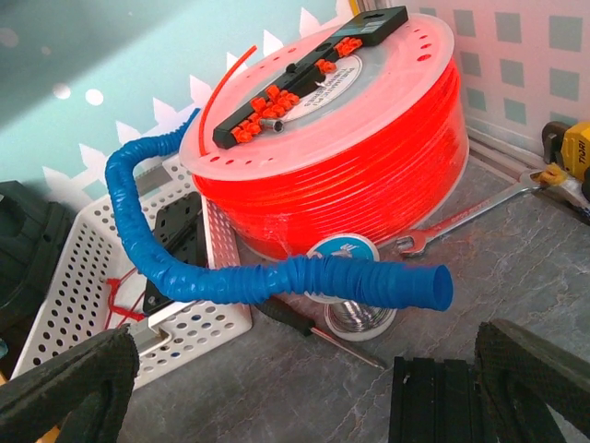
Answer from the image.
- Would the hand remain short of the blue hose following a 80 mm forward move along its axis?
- yes
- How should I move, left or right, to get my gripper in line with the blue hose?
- right
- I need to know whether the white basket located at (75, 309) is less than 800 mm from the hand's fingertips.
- yes
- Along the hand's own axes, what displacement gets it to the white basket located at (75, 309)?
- left: 254 mm, down: 201 mm and forward: 241 mm
